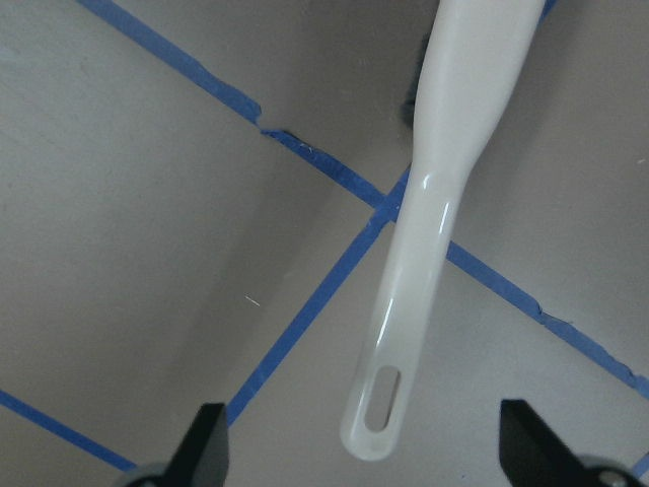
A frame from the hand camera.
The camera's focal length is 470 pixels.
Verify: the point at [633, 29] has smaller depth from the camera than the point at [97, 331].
yes

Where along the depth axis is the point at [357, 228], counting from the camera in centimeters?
25.7

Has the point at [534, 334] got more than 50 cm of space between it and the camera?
no

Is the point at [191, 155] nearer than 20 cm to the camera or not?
no

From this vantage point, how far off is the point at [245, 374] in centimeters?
28.6

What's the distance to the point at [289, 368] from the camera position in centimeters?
28.4

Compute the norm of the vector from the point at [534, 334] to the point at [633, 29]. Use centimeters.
16.7

